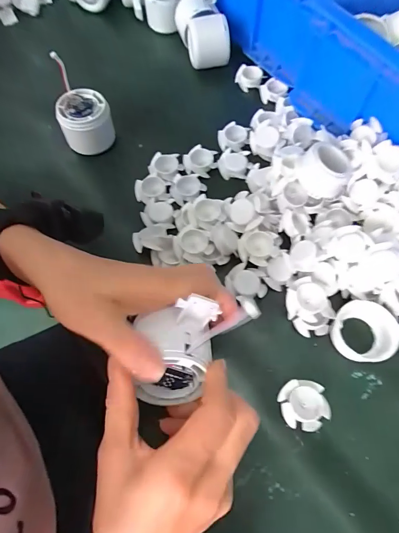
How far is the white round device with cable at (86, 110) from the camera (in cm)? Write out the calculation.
Edges: (54, 51), (78, 154)
True size ≈ 12.8 cm
Apparent size = sqrt((78 - 54)^2 + (154 - 51)^2) = 106 px
Focal length ≈ 340 px
Distance from the camera = focal length * true size / apparent size = 340 * 12.8 / 106 = 41.1 cm
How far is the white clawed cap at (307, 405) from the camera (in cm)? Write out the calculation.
Edges: (279, 406), (330, 406)
True size ≈ 4.4 cm
Apparent size = 330 - 279 = 51 px
Distance from the camera = focal length * true size / apparent size = 340 * 4.4 / 51 = 29.3 cm
